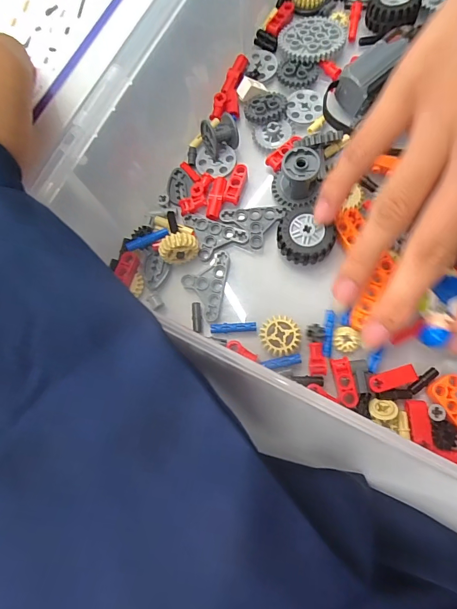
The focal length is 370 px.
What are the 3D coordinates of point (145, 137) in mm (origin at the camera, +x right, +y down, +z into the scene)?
(-51, -102, 223)

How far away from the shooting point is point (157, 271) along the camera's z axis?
200mm

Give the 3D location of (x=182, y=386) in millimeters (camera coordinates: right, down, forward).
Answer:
(-14, 24, 107)

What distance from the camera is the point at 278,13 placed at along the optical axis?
235mm

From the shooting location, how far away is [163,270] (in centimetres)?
20.1

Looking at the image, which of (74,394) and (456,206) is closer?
(74,394)

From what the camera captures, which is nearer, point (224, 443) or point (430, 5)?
point (224, 443)

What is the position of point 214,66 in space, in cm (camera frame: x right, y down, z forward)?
(-0.9, -15.3, 23.4)

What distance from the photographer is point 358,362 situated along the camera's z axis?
17.7 centimetres

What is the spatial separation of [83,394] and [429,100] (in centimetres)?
16.0

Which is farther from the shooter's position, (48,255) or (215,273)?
(215,273)

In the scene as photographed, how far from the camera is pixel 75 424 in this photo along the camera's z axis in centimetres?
10.0

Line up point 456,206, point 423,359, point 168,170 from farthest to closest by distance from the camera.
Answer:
point 168,170
point 423,359
point 456,206

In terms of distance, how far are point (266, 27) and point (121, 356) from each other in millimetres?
242

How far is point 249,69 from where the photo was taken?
229 mm

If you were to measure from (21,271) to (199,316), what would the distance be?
0.102 meters

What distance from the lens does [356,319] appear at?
0.591 ft

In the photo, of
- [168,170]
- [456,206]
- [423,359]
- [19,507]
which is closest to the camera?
[19,507]

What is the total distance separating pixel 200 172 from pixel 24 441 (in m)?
0.167

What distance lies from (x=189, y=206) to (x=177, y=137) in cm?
4.9

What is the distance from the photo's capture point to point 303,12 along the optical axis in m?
0.242

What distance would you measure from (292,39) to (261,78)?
31 mm

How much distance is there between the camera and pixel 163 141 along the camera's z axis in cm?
22.3
